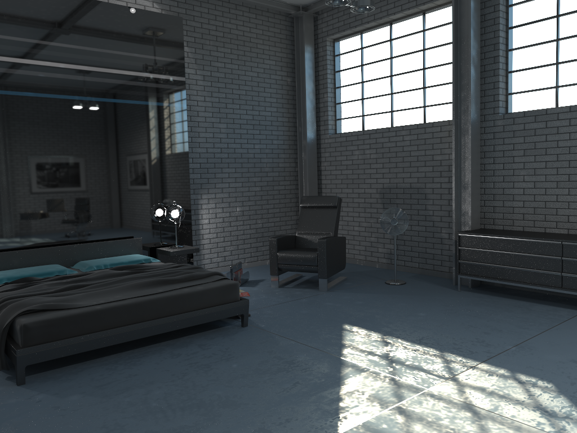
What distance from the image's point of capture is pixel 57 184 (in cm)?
569

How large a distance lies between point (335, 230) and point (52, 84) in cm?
375

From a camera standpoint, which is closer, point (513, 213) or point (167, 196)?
point (513, 213)

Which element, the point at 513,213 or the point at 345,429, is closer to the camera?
the point at 345,429

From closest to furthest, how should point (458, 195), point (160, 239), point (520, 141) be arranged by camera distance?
point (520, 141), point (458, 195), point (160, 239)

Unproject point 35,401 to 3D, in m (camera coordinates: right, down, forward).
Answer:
(-1.59, 1.17, 3.15)

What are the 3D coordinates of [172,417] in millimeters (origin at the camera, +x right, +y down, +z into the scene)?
(-669, 1160, 2886)

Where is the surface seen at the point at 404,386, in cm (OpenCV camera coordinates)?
(74, 109, 321)

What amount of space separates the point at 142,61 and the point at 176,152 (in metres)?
1.20

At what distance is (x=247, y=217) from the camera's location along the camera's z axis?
24.9 ft

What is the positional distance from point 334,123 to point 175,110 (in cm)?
263

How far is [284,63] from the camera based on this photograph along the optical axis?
7.91 metres

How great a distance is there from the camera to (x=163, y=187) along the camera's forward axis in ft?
21.4

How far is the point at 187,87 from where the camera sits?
6845 mm

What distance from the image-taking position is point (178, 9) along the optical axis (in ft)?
22.0

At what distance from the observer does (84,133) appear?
5854 millimetres

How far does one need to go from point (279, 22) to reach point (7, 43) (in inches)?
157

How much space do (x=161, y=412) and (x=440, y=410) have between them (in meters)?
1.62

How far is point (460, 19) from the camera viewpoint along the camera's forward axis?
581 centimetres

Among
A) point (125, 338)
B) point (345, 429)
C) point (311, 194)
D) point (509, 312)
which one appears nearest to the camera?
point (345, 429)

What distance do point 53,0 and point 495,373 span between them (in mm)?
5754

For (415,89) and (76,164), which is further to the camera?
(415,89)

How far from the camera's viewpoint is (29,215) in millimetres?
5516
